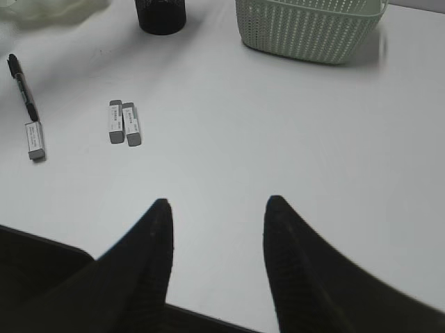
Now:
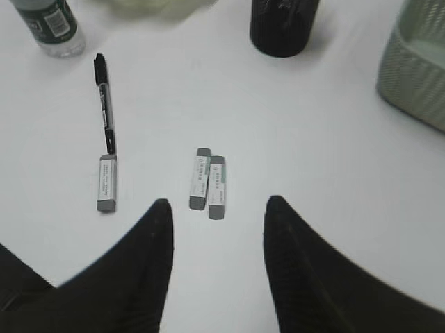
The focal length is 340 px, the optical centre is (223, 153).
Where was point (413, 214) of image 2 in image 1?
[282, 111]
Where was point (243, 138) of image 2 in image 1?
[147, 90]
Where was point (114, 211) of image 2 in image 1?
[45, 159]
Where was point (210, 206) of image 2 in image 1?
[127, 135]
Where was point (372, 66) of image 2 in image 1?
[236, 30]
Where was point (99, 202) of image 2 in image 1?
[30, 152]
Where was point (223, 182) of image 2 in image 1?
[135, 117]
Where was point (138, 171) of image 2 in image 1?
[61, 127]
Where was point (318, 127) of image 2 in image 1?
[204, 73]
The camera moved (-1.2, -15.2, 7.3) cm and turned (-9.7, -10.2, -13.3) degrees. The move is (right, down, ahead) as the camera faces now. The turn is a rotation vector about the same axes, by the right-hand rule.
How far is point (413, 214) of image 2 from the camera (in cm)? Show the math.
Same point in image 1: (282, 111)
Lens distortion: small
Corrected for the turn = (282, 111) rotated by (9.7, 10.2, 13.3) degrees = (366, 71)
Disparity in y = 71 - 214 = -143 px
Pixels from centre = 71 - 153 = -82 px
Depth = (focal length * move down - pixels from centre * move ahead) / disparity = (340 * (-15.2) - (-82) * 7.3) / (-143) = (-5168 - (-598.6)) / (-143) = -4569.4 / (-143) = 32.0 cm
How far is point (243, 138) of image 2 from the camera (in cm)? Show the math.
Same point in image 1: (147, 90)
Lens distortion: small
Corrected for the turn = (147, 90) rotated by (9.7, 10.2, 13.3) degrees = (230, 21)
Disparity in y = 21 - 138 = -117 px
Pixels from centre = 21 - 153 = -132 px
Depth = (focal length * move down - pixels from centre * move ahead) / disparity = (340 * (-15.2) - (-132) * 7.3) / (-117) = (-5168 - (-963.6)) / (-117) = -4204.4 / (-117) = 35.9 cm
